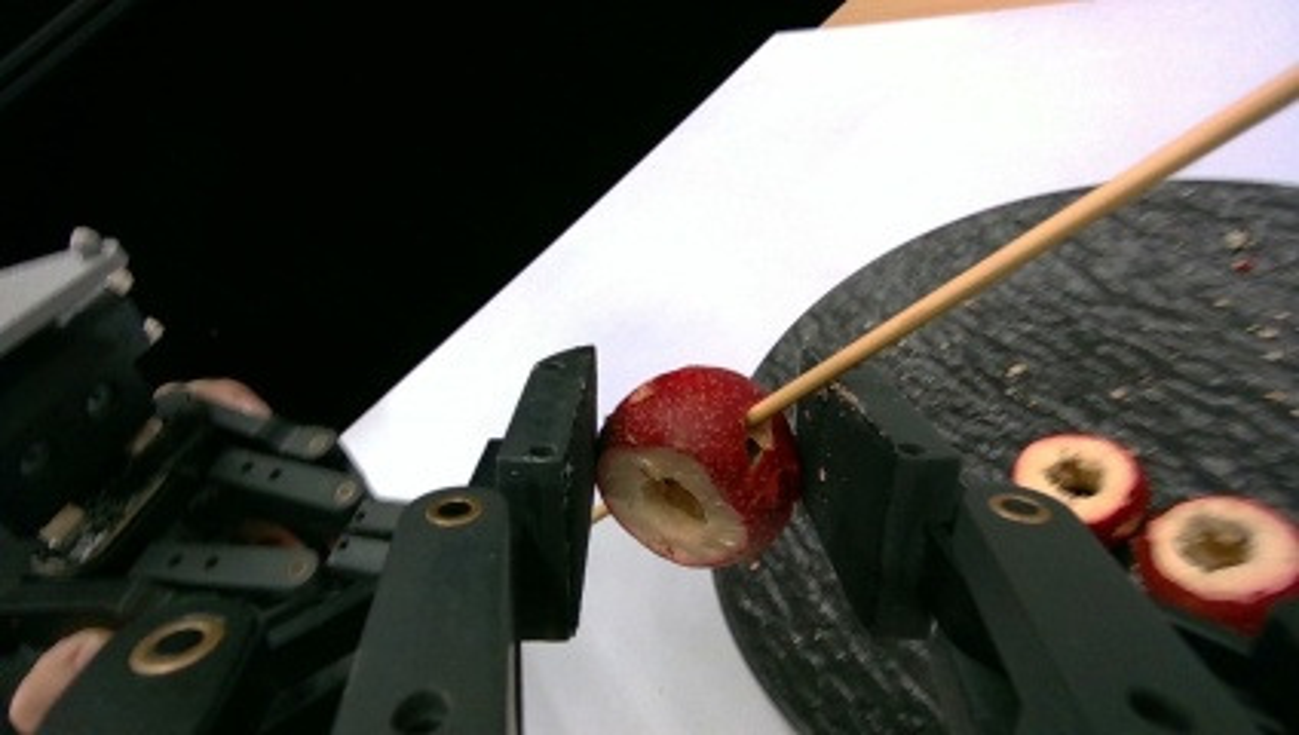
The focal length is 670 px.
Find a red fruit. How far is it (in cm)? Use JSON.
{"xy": [696, 470], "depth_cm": 8.6}
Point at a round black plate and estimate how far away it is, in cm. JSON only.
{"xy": [1128, 344], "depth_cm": 19.8}
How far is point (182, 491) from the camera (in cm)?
17.8
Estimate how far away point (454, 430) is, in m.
0.42
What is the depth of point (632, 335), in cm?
38.0
